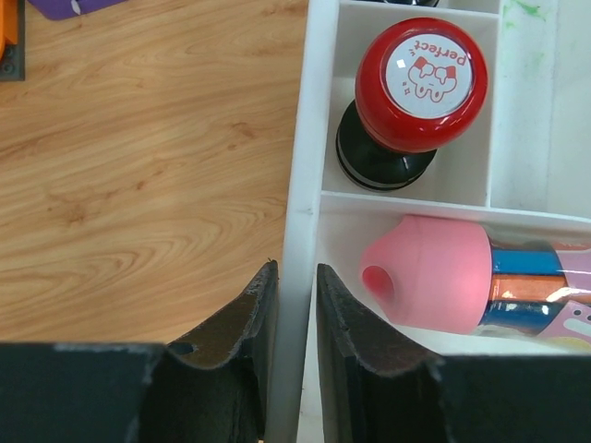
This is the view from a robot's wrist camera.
the stamp located at (x=421, y=83) ahead of fingertips along the gripper's pointing direction: 0.5 inches
finger-to-rounded matt pink cap located at (x=428, y=273) gap: 1.9 inches
end effector lateral offset to the stamp located at (x=421, y=83): right by 1.3 inches
